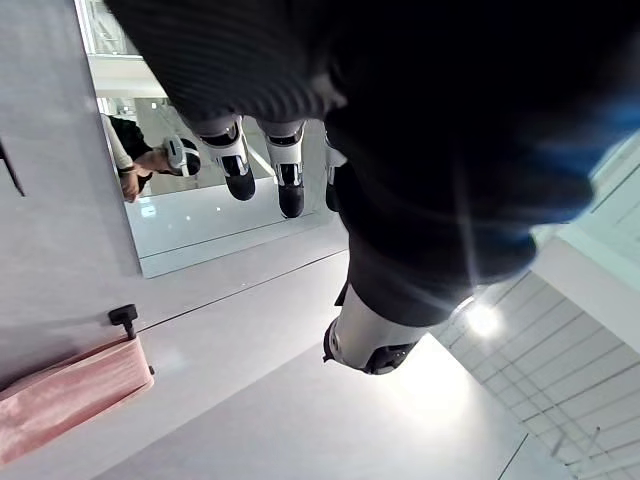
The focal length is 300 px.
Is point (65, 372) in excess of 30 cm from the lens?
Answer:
Yes.
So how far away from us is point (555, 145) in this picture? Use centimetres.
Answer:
About 5.8 cm.
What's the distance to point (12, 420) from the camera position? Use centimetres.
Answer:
About 67.1 cm.
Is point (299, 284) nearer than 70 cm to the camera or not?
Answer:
No.
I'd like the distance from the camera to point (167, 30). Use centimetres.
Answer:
About 6.6 cm.
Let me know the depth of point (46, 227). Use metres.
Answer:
About 0.528 m.
